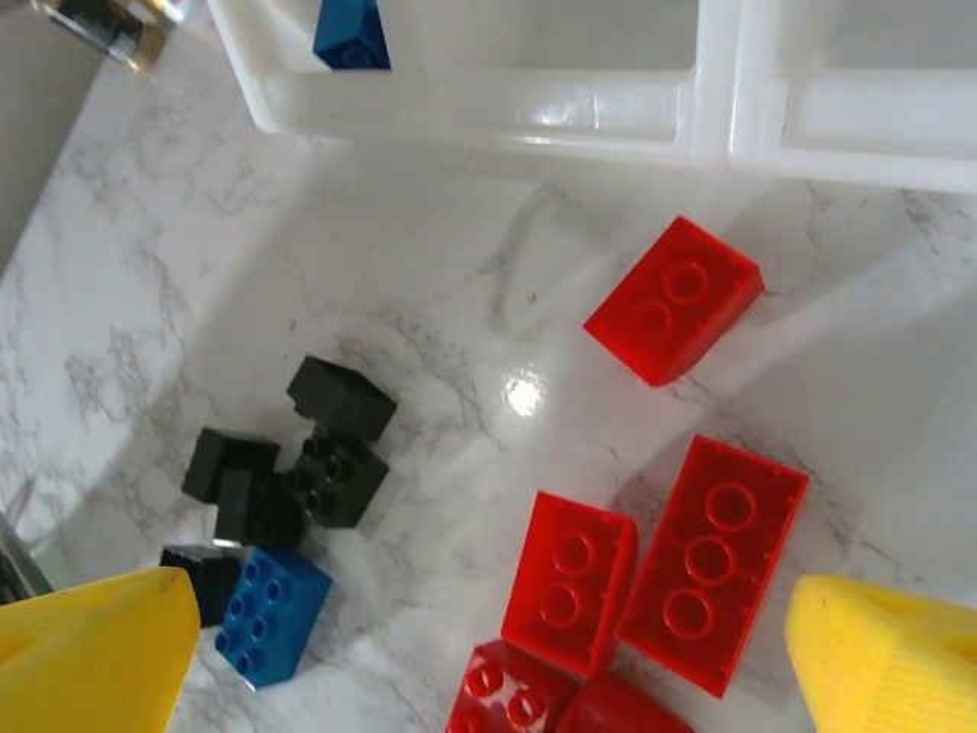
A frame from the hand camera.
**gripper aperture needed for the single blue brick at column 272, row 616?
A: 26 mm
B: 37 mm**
B

